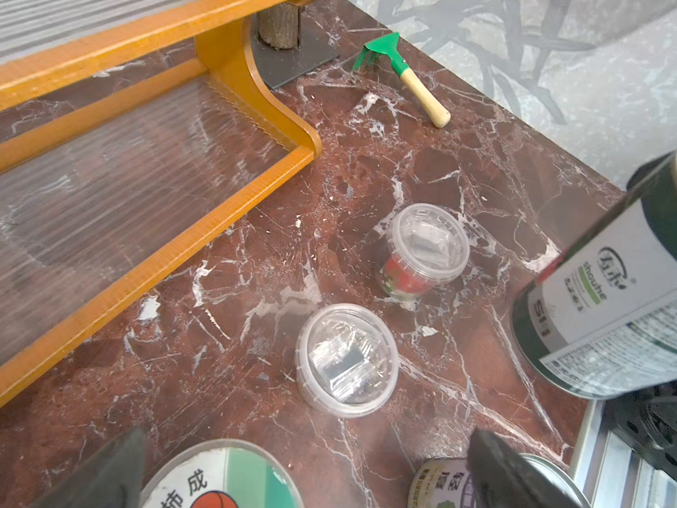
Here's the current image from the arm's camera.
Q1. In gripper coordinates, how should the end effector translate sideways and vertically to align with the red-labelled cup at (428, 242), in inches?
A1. Move the gripper 4.2 in to the right and 1.1 in down.

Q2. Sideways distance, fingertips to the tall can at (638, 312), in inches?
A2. Something like 5.4 in to the right.

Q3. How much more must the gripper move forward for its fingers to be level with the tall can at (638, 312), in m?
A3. Roughly 0.049 m.

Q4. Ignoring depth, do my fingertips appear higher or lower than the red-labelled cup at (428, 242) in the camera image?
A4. In the camera image, the fingertips appear lower than the red-labelled cup at (428, 242).

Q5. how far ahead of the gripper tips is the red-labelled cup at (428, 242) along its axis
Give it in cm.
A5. 19.7 cm more.

